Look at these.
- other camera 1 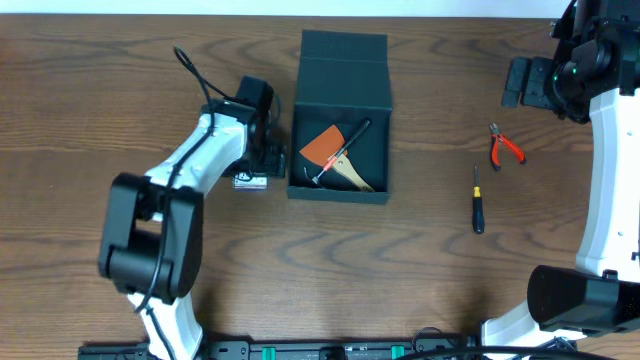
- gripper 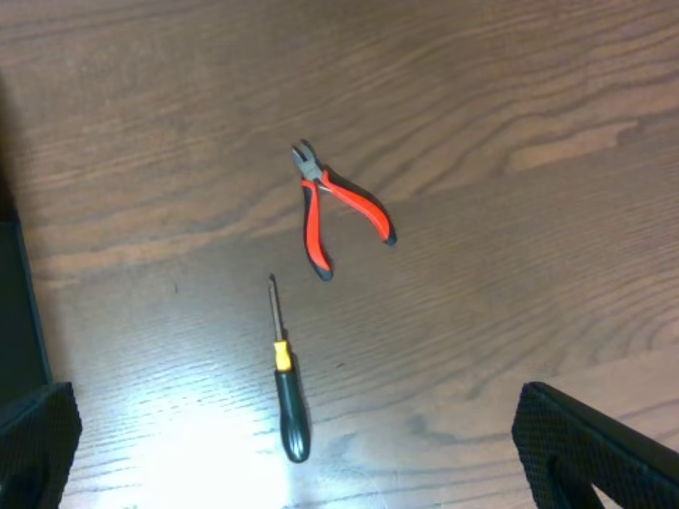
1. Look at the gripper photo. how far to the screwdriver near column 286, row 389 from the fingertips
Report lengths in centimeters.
28.5 centimeters, roughly.
